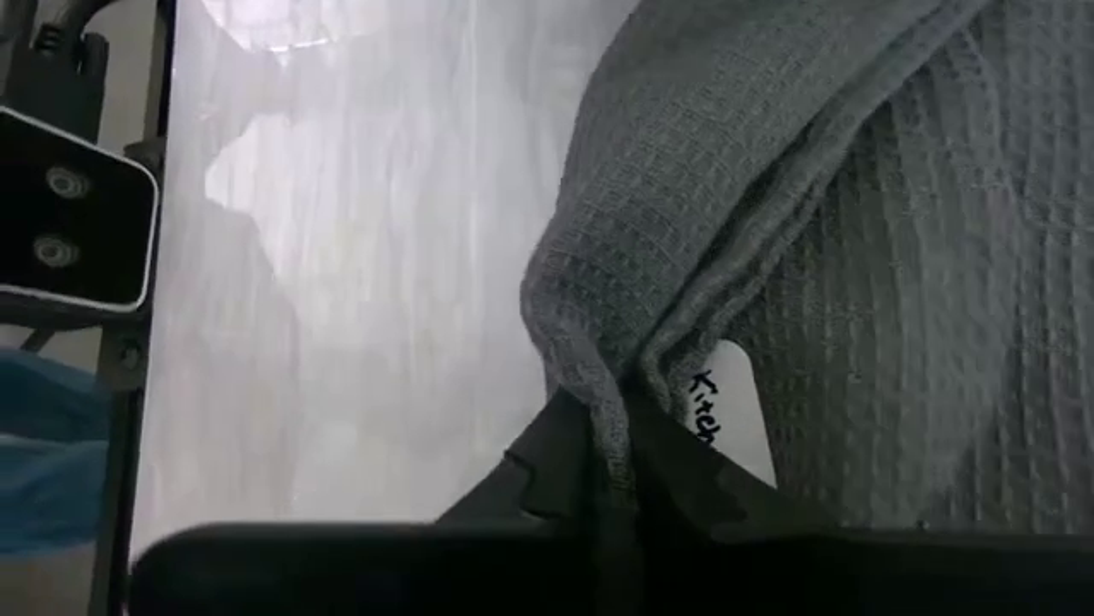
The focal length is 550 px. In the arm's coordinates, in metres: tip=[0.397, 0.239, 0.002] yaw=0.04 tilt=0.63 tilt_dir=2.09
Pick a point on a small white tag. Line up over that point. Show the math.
Small white tag: at (727, 402)
Going straight down, the gripper lands at: (602, 405)
Offset right in the image ≈ 0.023 m
Offset up in the image ≈ 0.000 m
Image right, in the arm's axes = (cos(yaw), sin(yaw)) = (cos(0.04), sin(0.04)) = (0.999, 0.040)
Image up, in the arm's axes = (-sin(yaw), cos(yaw)) = (-0.040, 0.999)
Move = offset right × image right + offset up × image up = 0.023 × (0.999, 0.040) + 0.000 × (-0.040, 0.999) = (0.023, 0.001) m
Target = tip + move = (0.397, 0.239) + (0.023, 0.001) = (0.420, 0.240) m
Length of the move = √(0.023² + 0.001²) = 0.023 m
Lined up to begin with (within 0.02 m)? 0.023 ≥ 0.02, so no
